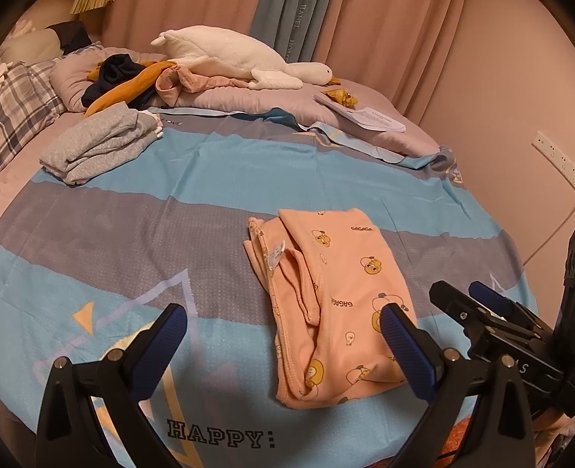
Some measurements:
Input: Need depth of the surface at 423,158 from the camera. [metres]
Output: 0.644
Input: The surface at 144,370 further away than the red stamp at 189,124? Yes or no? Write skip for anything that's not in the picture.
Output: skip
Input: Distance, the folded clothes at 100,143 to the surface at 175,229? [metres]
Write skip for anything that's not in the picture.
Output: 0.268
